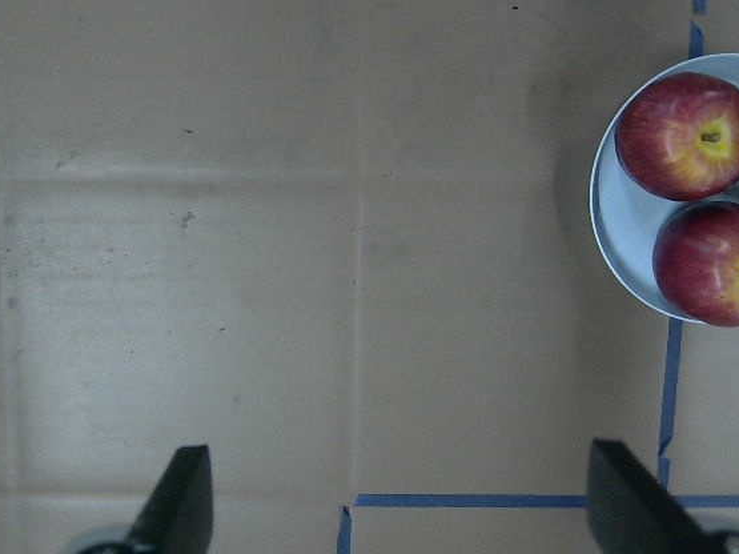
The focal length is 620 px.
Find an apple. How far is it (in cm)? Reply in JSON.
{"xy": [689, 131], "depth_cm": 35.9}
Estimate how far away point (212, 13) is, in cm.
42.1
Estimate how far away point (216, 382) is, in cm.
44.9
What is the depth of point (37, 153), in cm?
42.9
